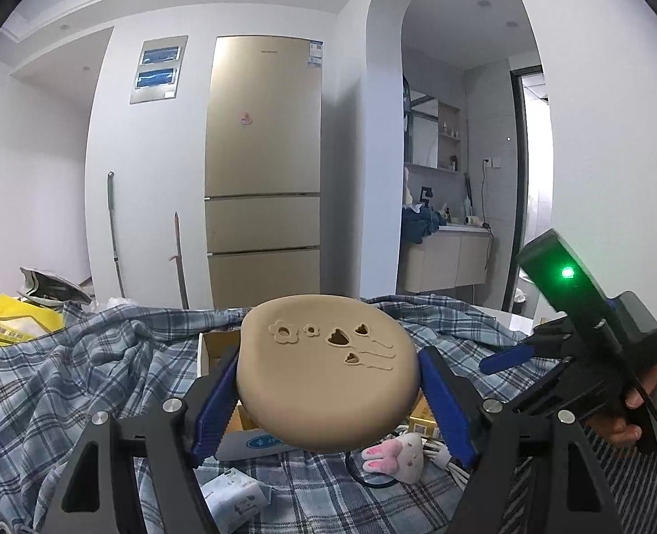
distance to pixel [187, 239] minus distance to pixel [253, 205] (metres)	0.37
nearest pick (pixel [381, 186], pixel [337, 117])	pixel [381, 186]
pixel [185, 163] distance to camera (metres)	1.42
